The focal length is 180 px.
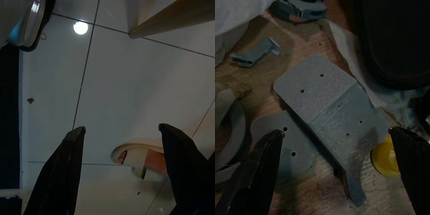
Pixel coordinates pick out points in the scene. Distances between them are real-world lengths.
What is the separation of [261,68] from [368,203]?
0.510 feet

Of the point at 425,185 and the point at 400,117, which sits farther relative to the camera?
the point at 400,117

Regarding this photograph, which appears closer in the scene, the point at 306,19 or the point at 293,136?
the point at 293,136

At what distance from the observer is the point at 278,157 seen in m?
0.099

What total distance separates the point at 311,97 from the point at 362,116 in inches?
1.69

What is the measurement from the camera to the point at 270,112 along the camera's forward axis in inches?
6.50

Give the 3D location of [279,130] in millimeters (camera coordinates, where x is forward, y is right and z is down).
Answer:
(102, -24, 13)

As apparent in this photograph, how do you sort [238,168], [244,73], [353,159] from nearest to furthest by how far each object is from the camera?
[238,168]
[353,159]
[244,73]

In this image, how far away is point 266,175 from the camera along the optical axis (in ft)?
0.257

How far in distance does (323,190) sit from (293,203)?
0.025 m

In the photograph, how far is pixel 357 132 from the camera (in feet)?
0.462

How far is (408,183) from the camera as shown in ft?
0.281

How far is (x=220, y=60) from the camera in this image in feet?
0.563

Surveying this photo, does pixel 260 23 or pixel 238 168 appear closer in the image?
pixel 238 168

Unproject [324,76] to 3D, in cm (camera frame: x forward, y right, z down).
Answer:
(15.2, 0.2, -2.6)

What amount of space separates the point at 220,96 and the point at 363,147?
0.126 m

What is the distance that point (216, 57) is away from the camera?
0.554 ft

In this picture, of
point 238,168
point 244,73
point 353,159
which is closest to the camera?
point 238,168

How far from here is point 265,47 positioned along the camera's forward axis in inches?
7.11

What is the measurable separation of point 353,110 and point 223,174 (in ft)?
0.350

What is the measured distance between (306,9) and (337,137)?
13.5 cm

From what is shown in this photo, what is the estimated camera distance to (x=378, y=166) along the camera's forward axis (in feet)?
0.499

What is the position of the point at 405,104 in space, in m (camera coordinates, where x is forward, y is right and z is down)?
(0.173, 0.078, -0.003)
